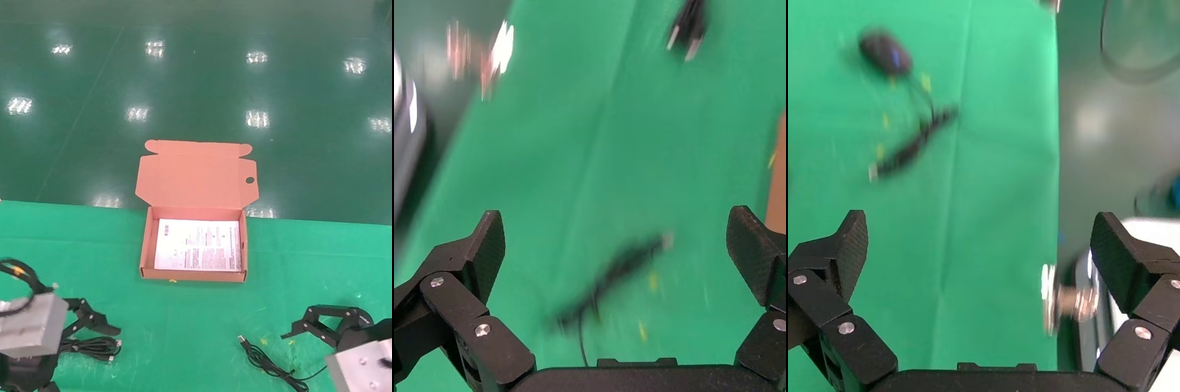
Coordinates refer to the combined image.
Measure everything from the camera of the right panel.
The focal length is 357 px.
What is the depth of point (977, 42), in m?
0.64
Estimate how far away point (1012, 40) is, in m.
0.65
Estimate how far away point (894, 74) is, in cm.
59.1
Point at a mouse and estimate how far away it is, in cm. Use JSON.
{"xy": [884, 51], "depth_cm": 58.1}
